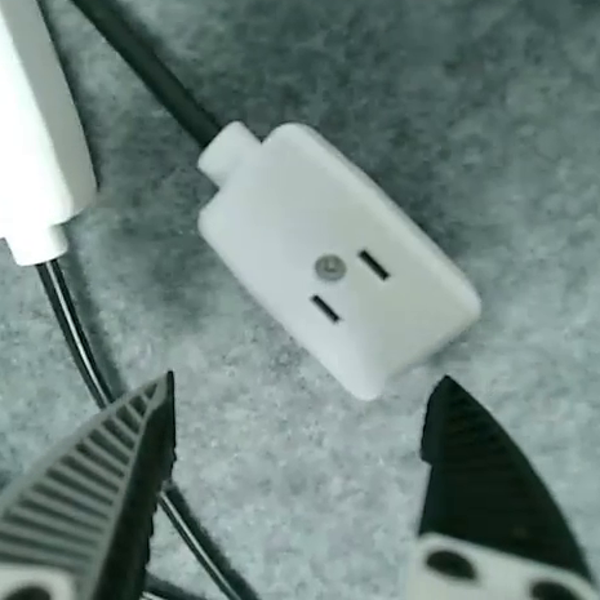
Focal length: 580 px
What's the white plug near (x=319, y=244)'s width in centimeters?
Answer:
~3.2cm.
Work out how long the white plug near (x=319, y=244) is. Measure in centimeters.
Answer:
~6.0cm.
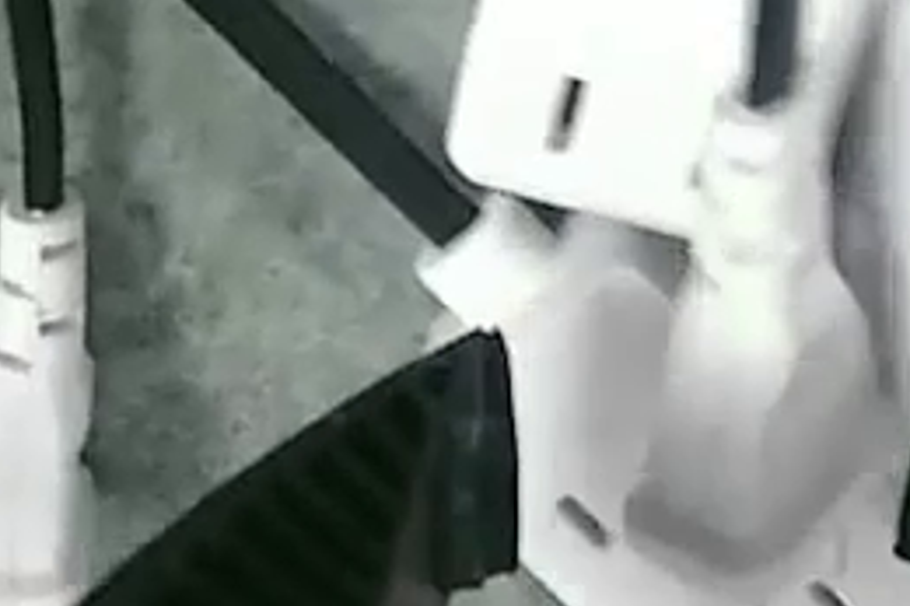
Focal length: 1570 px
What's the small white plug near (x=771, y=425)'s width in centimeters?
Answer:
~1.9cm.
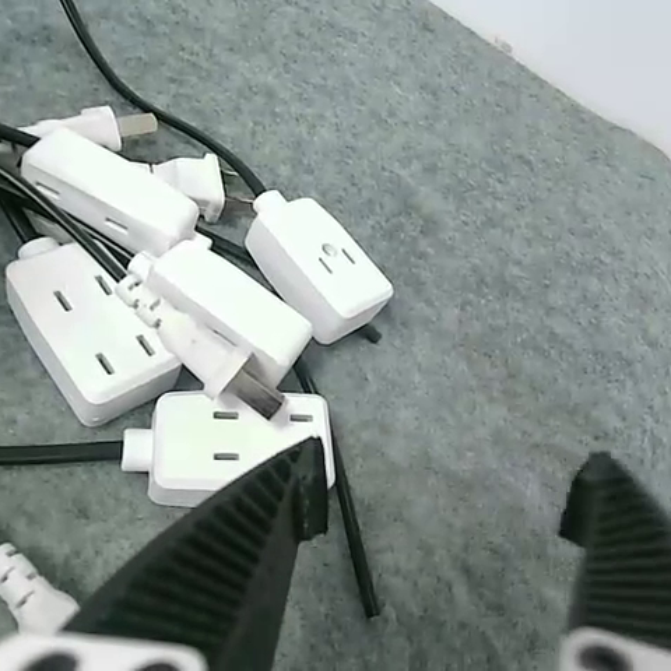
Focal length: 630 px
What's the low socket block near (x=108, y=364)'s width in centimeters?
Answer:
~2.5cm.
